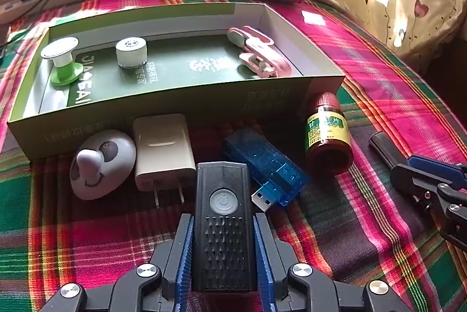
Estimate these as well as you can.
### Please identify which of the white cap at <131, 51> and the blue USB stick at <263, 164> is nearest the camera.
The blue USB stick

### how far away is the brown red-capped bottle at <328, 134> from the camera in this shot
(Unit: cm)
Approx. 14.3 centimeters

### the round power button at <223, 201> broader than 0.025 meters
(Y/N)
N

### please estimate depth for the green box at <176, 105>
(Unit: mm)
Approx. 149 millimeters

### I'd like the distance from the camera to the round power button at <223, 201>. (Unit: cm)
Approx. 11.7 centimeters

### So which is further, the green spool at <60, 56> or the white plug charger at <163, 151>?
The green spool

